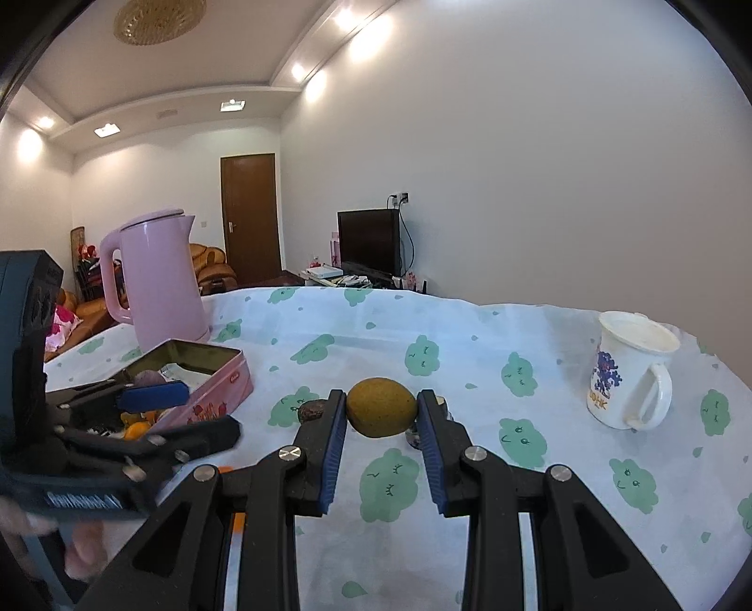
Prompt: Estimate the camera's range to the tin @ (221, 381). (Unit: inches)
Response: 9.8 in

Prompt: Which is the closer of the two, the yellow-green fruit @ (381, 414) or the pink kettle @ (158, 282)?
Response: the yellow-green fruit

Prompt: need width of the yellow-green fruit @ (381, 414)
(Unit: inches)
Response: 1.1 in

Prompt: depth from camera for the cloud-print cloth @ (469, 329)
(Unit: inches)
Response: 14.1 in

